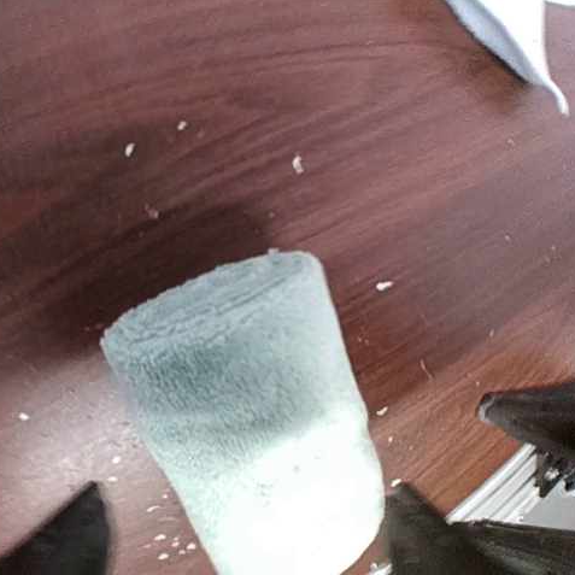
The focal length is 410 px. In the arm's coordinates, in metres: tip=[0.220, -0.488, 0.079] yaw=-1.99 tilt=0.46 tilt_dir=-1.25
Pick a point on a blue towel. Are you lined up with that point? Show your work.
Blue towel: pixel (232, 369)
Spot straight below the gripper: (225, 470)
Error right in the image ≈ 0.002 m
Error up in the image ≈ 0.033 m
Image right, in the arm's axes = (cos(yaw), sin(yaw)) = (cos(-1.99), sin(-1.99)) = (-0.407, -0.913)
Image up, in the arm's axes = (-sin(yaw), cos(yaw)) = (0.913, -0.407)
Move = error right * image right + error up * image up = 0.002 * (-0.407, -0.913) + 0.033 * (0.913, -0.407) = (0.029, -0.015) m
New position = tip + move = (0.220, -0.488) + (0.029, -0.015) = (0.249, -0.503) m
Distance to move = sqrt(0.029^2 + (-0.015)^2) = 0.033 m
Lined up (within 0.02 m)? 0.033 >= 0.02, so no
